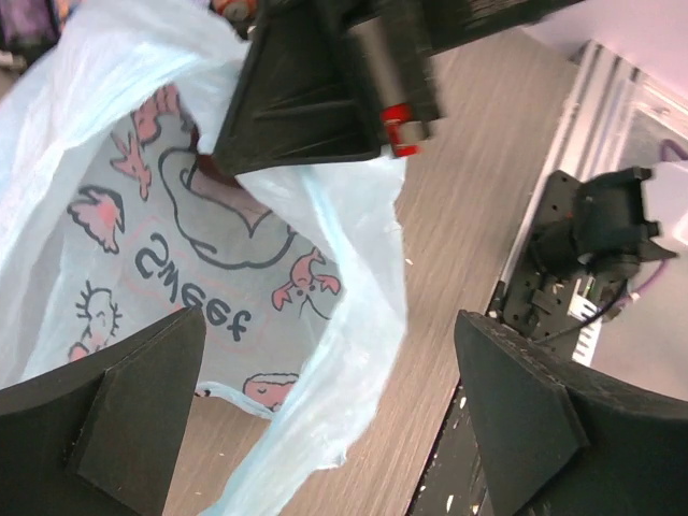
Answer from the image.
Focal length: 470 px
### How far back is pixel x=217, y=310 relative to pixel x=386, y=67, as seen by the camera (cm)? A rough figure will do.
27 cm

### If you stretched a string from pixel x=489, y=102 straight to pixel x=386, y=67, how long would it be (cm)? A rough figure will do.
46 cm

### Can you measure pixel x=94, y=114 to pixel x=217, y=310 (cm)? A rough figure will do.
28 cm

